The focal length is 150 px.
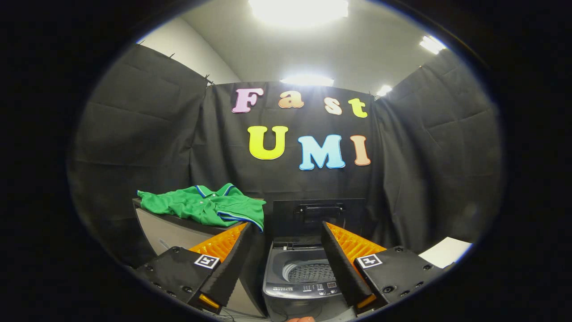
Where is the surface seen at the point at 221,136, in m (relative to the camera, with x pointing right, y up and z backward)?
(-0.544, 0.282, -1.067)

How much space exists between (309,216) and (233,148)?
2.785 ft

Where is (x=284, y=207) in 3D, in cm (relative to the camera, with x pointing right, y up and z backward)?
(-1.8, -16.4, -50.5)

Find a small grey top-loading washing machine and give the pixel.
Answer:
[300, 286]

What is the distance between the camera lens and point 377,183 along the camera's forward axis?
3.628 ft

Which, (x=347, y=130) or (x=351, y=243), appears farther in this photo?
(x=347, y=130)

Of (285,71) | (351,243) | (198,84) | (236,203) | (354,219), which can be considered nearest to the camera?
(351,243)

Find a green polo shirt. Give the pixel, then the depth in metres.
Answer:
[208, 207], 0.277 metres

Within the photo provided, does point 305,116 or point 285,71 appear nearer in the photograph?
point 305,116

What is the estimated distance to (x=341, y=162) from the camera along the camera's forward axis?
1.127 meters

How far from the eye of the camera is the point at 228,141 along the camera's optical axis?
106.1 cm

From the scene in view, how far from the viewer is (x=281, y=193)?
3.487ft

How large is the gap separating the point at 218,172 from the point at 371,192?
4.140 ft

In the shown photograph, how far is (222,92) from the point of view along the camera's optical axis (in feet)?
3.642

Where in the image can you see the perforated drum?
(310, 272)

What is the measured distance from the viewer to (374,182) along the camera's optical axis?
1.118m

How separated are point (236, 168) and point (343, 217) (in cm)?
84.8

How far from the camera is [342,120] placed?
1.198 m

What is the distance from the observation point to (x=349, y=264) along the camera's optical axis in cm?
6.7

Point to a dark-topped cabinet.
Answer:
(166, 228)

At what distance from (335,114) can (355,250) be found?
1.338 meters
